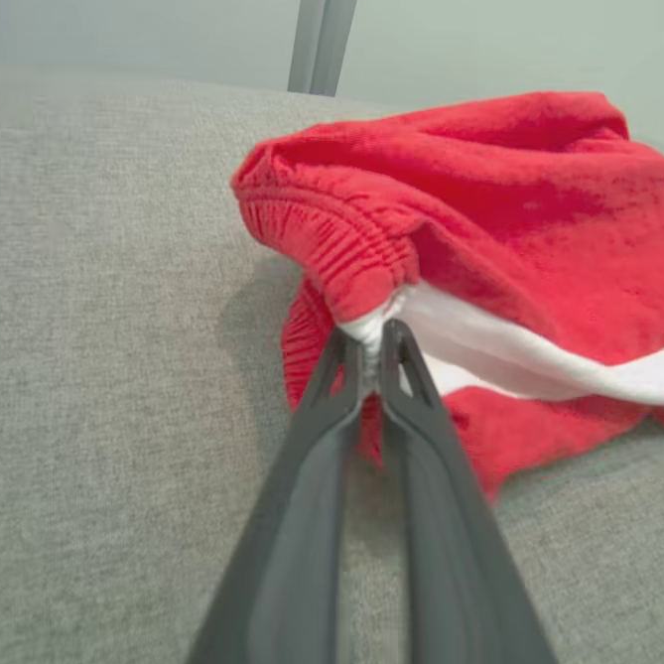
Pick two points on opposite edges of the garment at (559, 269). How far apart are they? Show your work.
Physical size ~ 11.8 cm
Endpoints: (517, 96), (601, 441)
Apparent size = sqrt((601 - 517)**2 + (441 - 96)**2) = 355 px
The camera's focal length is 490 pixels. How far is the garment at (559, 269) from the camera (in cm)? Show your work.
Distance = focal length * physical size / apparent size = 490 * 11.8 / 355 = 16.3 cm
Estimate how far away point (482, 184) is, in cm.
14.4
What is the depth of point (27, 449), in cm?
12.6
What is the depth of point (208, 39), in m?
0.576
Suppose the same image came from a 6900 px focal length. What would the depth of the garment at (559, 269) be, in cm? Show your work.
Distance = focal length * physical size / apparent size = 6900 * 11.8 / 355 = 229.4 cm
